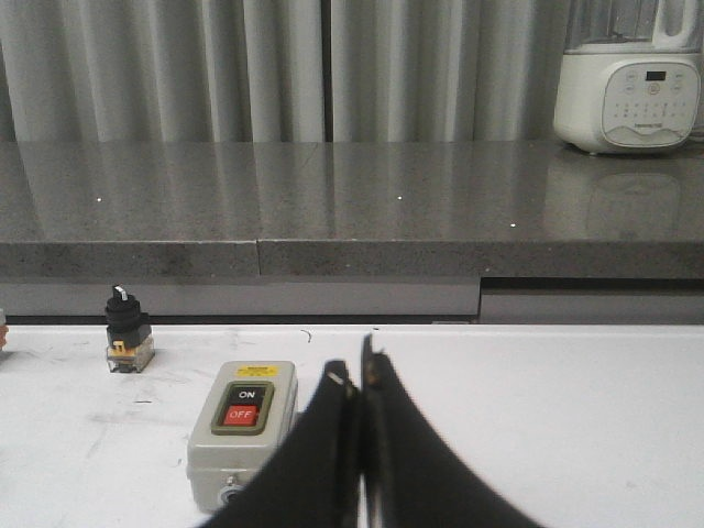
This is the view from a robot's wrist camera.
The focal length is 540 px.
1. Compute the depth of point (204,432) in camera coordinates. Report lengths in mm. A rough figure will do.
331 millimeters.
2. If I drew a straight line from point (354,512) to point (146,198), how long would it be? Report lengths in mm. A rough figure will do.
Best guess: 659 millimeters.
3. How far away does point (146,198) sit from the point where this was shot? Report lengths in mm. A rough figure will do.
About 685 millimeters from the camera.
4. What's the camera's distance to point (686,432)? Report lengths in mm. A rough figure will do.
About 398 millimeters from the camera.
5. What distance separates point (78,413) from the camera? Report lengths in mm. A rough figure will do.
Somewhere near 432 millimeters.
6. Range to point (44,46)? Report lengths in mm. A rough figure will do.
Its depth is about 1103 millimeters.
